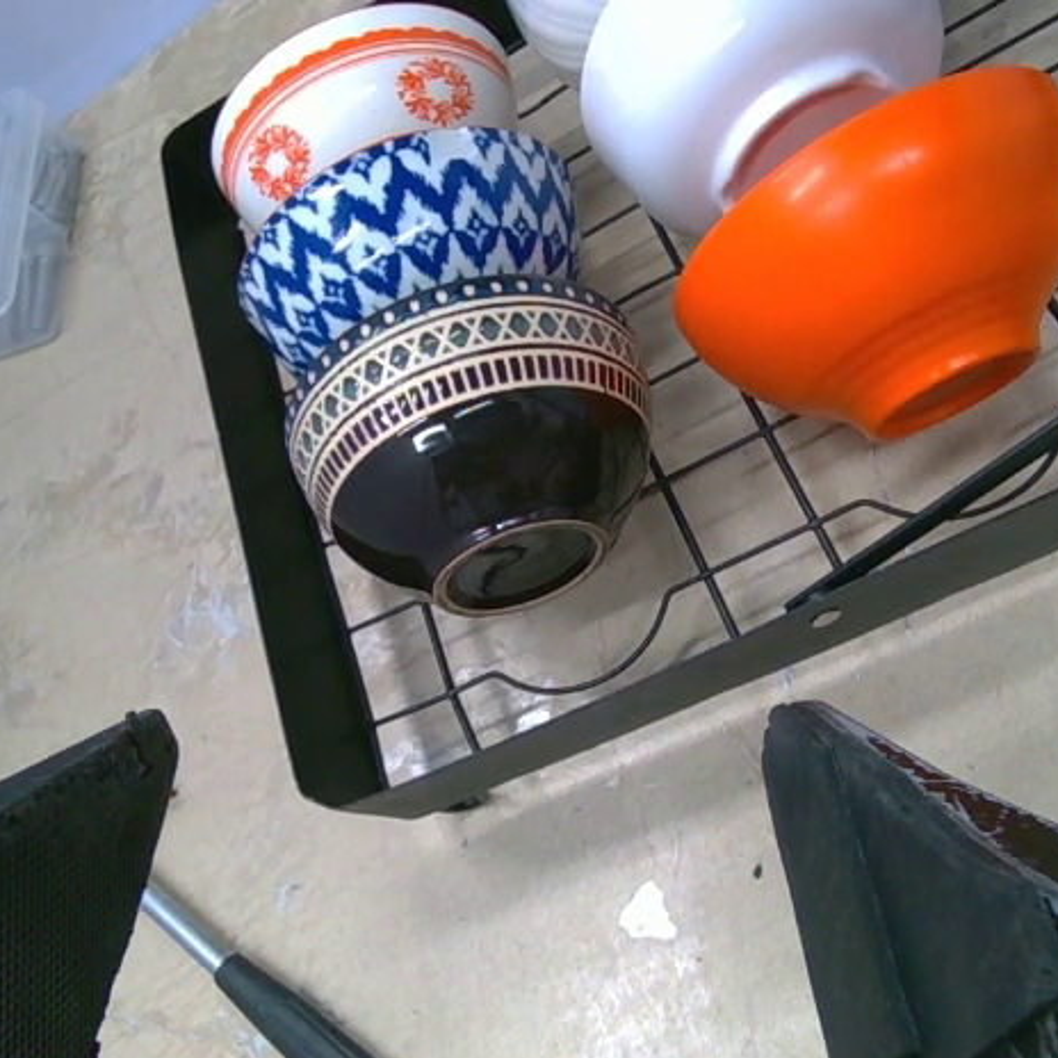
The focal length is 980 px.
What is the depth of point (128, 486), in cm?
44.1
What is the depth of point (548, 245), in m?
0.294
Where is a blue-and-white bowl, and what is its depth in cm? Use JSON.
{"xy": [445, 206], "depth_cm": 27.4}
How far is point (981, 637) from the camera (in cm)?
28.8
